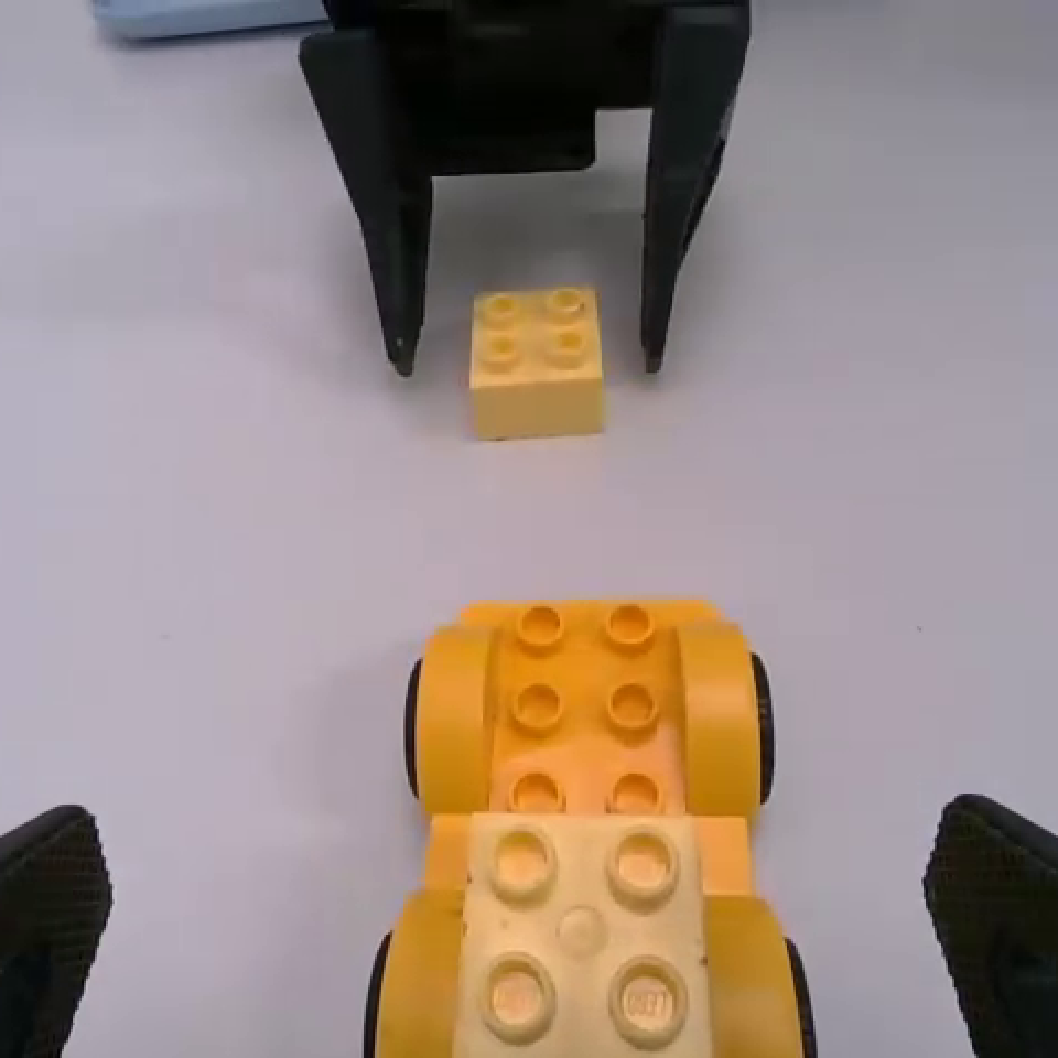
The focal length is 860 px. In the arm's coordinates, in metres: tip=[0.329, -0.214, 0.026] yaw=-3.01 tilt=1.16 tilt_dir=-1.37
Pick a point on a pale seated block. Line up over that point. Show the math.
Pale seated block: pixel (583, 990)
Going straight down, the gripper lands at: (546, 909)
Error right in the picture ≈ 0.005 m
Error up in the picture ≈ -0.010 m
Picture right, in the arm's axes = (cos(yaw), sin(yaw)) = (cos(-3.01), sin(-3.01)) = (-0.991, -0.131)
Picture up, in the arm's axes = (-sin(yaw), cos(yaw)) = (0.131, -0.991)
Move = error right · picture right + error up · picture up = 0.005 · (-0.991, -0.131) + (-0.010) · (0.131, -0.991) = (-0.006, 0.009) m
Goal = tip + move = (0.329, -0.214) + (-0.006, 0.009) = (0.323, -0.205) m
Distance to move = √((-0.006)² + 0.009²) = 0.011 m
Already lined up (within 0.02 m)? 0.011 < 0.02, so yes
